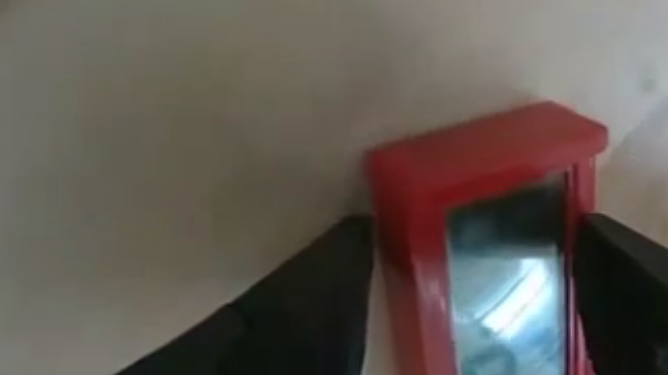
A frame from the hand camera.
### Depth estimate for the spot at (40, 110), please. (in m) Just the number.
0.084

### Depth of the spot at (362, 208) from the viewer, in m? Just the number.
0.105

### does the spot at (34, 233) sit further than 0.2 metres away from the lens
No

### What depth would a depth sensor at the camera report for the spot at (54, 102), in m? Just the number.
0.084

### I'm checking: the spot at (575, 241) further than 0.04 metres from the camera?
Yes

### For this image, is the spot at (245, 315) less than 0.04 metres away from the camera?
No

